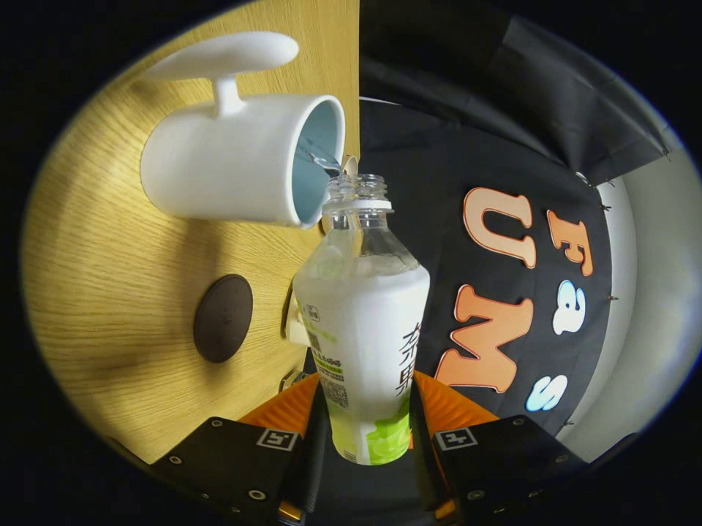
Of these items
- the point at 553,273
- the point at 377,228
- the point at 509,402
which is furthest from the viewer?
the point at 553,273

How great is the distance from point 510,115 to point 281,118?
1.093 metres

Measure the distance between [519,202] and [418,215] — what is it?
41.6cm

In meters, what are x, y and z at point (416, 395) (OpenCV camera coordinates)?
(0.033, 0.079, 0.103)

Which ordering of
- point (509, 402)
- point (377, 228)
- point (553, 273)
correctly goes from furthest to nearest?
point (553, 273)
point (509, 402)
point (377, 228)

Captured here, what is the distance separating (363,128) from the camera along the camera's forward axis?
730 mm

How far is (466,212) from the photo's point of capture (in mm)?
658

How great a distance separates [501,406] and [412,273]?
0.796 metres

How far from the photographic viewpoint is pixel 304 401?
10.0 centimetres

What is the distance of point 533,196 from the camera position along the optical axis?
69.0 centimetres

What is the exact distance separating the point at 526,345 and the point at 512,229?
43.6cm

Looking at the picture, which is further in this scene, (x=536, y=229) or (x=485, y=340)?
(x=536, y=229)

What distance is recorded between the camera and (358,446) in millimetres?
105

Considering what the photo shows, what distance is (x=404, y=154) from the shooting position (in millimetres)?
709

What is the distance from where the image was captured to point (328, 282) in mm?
81

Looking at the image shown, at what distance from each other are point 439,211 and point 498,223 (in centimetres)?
21.0

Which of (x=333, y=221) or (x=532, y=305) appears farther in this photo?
(x=532, y=305)

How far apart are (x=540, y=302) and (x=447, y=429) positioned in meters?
0.771

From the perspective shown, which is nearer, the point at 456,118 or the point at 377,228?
the point at 377,228

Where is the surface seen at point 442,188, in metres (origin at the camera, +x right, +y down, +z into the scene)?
(0.279, -0.269, 0.678)

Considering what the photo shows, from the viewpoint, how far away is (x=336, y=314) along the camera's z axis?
0.082 m

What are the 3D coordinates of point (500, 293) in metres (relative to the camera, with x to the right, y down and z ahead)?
(0.425, 0.096, 0.584)

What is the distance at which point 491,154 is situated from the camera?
72.0cm
